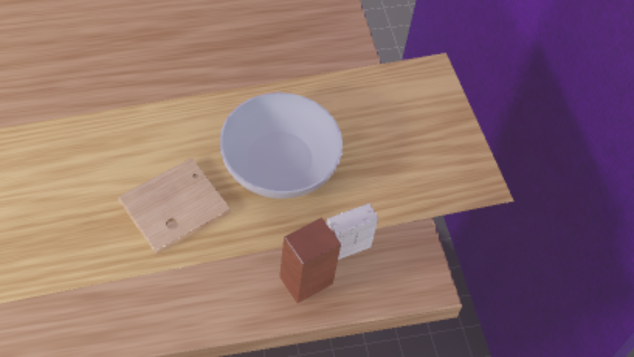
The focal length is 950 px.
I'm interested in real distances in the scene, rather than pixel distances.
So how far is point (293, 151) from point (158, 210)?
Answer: Approximately 6.6 inches
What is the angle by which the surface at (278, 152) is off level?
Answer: Approximately 0 degrees
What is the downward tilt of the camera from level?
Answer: Approximately 57 degrees
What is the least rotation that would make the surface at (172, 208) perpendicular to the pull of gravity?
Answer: Approximately 0 degrees
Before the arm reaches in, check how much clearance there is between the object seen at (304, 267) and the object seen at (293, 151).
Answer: Approximately 2.5 inches
